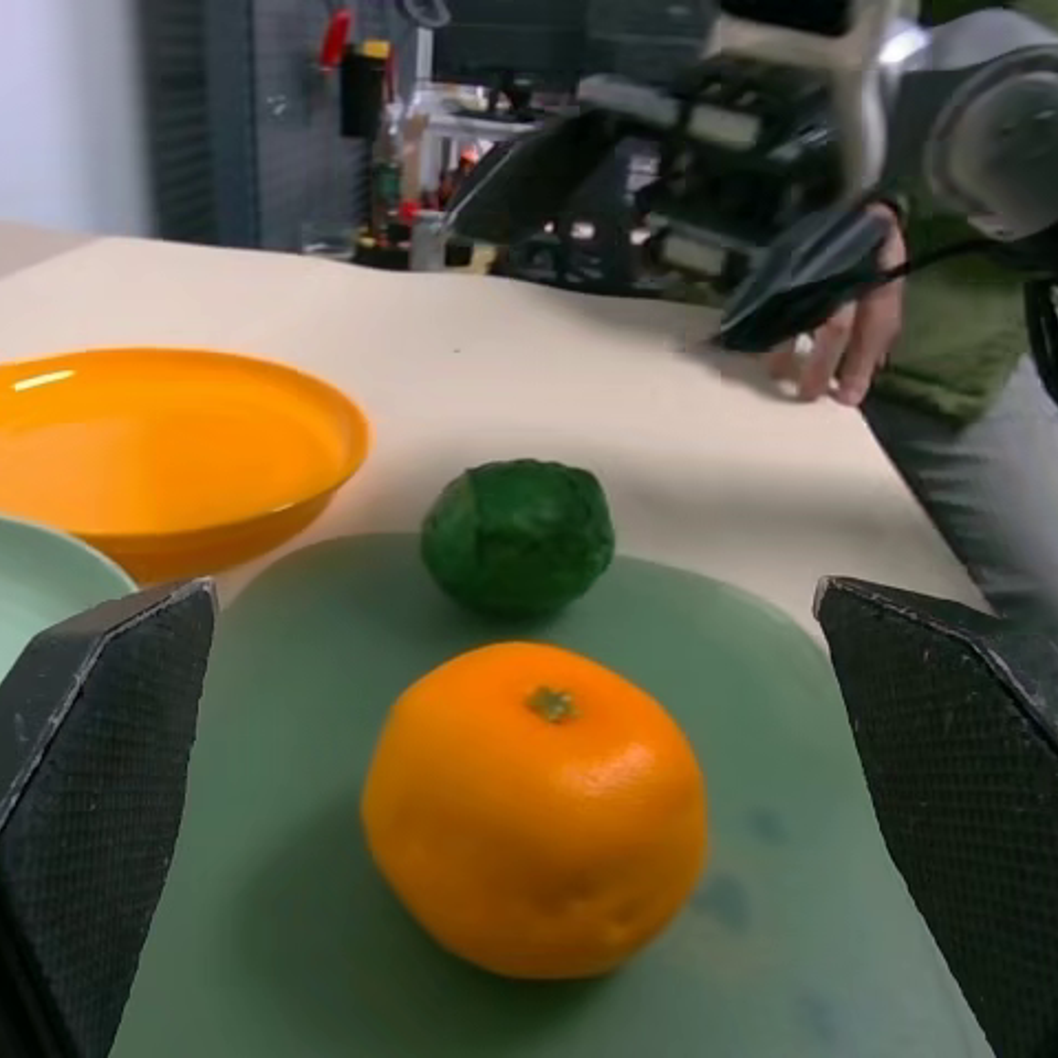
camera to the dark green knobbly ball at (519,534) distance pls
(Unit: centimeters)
approximately 28 centimeters
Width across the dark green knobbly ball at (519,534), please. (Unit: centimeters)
approximately 7 centimeters
